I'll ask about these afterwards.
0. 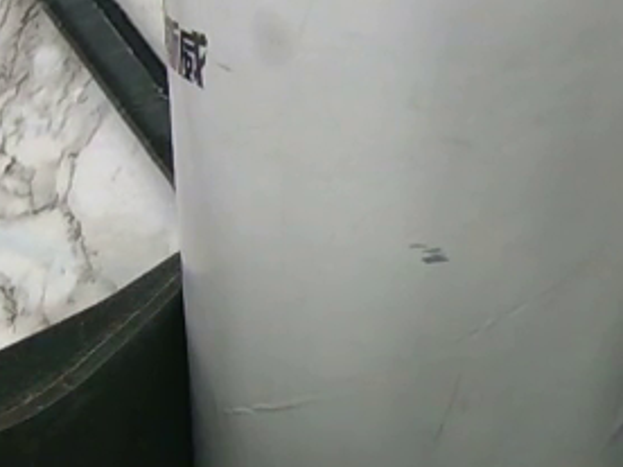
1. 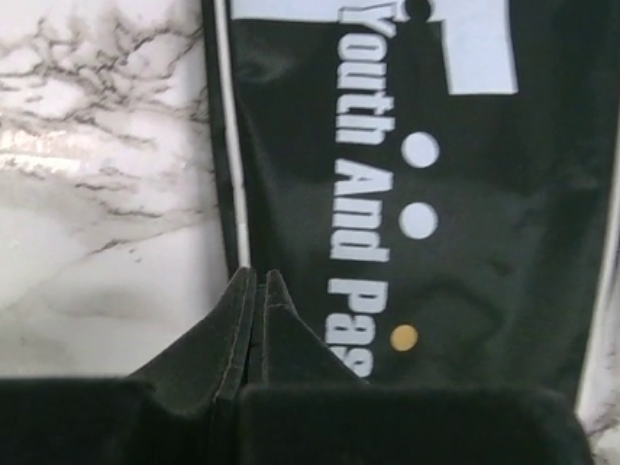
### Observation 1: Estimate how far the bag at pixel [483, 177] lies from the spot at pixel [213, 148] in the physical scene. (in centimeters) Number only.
9

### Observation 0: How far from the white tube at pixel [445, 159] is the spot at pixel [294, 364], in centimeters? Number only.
3

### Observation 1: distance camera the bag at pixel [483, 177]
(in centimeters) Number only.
20

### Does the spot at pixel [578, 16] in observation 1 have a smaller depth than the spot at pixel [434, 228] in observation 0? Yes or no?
No.

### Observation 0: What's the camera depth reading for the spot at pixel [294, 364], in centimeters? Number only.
9

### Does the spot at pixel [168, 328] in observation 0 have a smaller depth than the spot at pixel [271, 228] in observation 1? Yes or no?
Yes.

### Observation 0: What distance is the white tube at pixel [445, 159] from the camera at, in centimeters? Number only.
8

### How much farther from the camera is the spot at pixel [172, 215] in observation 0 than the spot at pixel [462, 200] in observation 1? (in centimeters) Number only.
16

